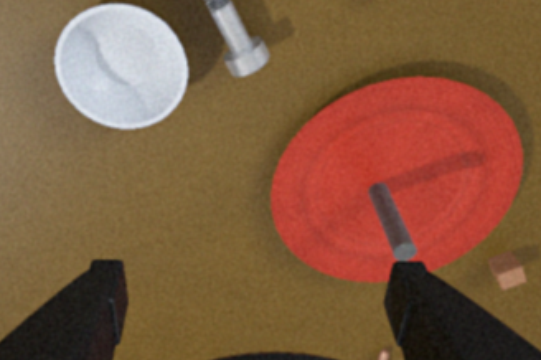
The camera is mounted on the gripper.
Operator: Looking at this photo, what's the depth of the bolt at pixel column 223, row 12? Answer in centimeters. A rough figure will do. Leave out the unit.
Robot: 36
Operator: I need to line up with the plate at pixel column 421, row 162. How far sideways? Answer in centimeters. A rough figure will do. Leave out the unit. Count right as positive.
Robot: +15
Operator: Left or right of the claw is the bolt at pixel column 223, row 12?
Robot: left
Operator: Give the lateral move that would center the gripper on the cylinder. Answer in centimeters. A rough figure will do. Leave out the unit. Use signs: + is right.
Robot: +12
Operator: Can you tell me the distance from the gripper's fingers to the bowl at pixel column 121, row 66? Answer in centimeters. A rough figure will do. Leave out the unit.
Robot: 27
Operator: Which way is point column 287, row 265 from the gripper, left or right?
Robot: right
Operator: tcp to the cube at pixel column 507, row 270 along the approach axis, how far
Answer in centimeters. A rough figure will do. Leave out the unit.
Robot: 25
